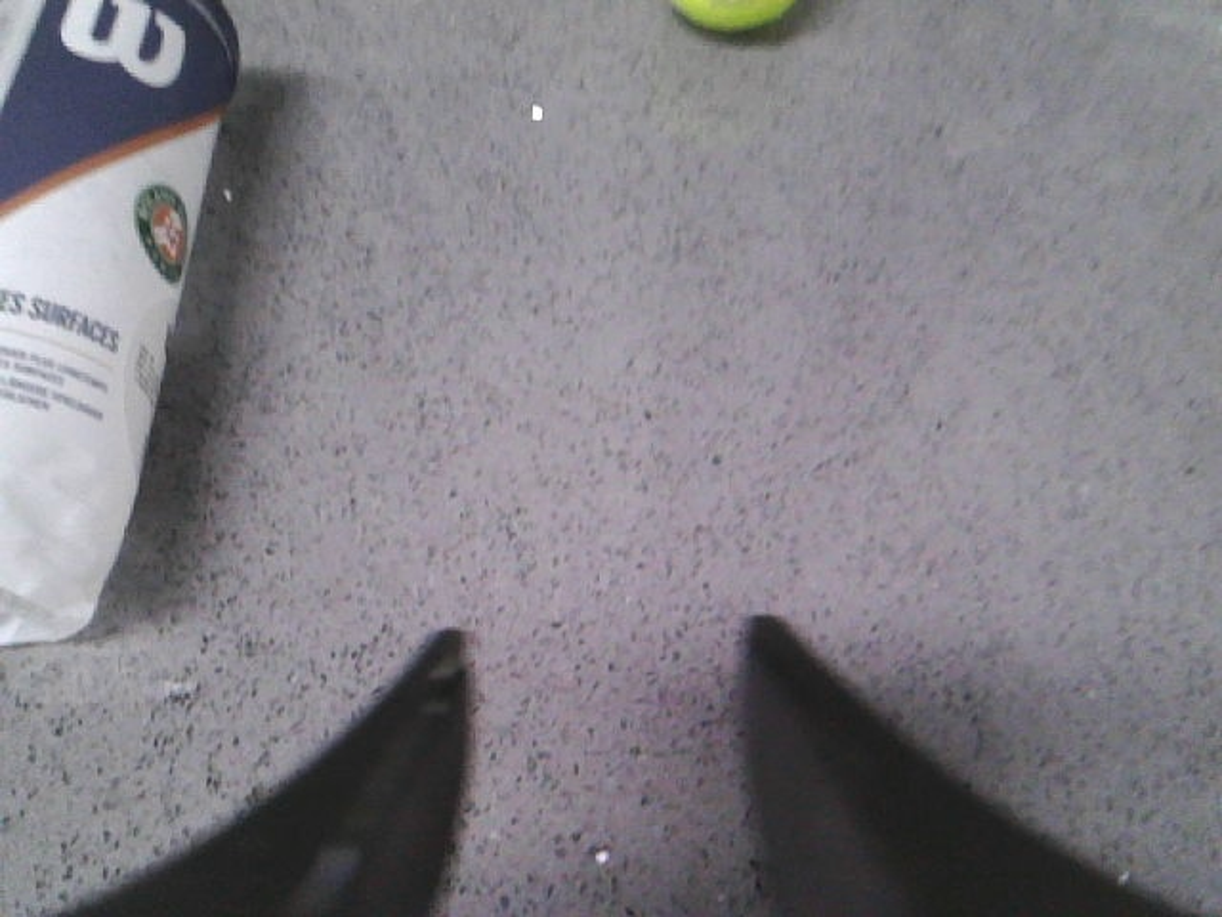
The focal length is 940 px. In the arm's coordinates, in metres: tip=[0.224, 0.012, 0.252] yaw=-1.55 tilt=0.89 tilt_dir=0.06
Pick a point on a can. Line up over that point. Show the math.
Can: pixel (117, 86)
Where the gripper would land: (657, 850)
Gap right in the image: about -0.149 m
Gap up in the image: about 0.199 m
Image right, in the arm's axes = (cos(yaw), sin(yaw)) = (cos(-1.55), sin(-1.55)) = (0.021, -1.000)
Image up, in the arm's axes = (-sin(yaw), cos(yaw)) = (1.000, 0.021)
Move = gap right * image right + gap up * image up = -0.149 * (0.021, -1.000) + 0.199 * (1.000, 0.021) = (0.196, 0.153) m
New position = tip + move = (0.224, 0.012) + (0.196, 0.153) = (0.420, 0.165) m
Distance to move = sqrt(0.196^2 + 0.153^2) = 0.249 m
Already lined up (within 0.02 m)? 0.249 >= 0.02, so no
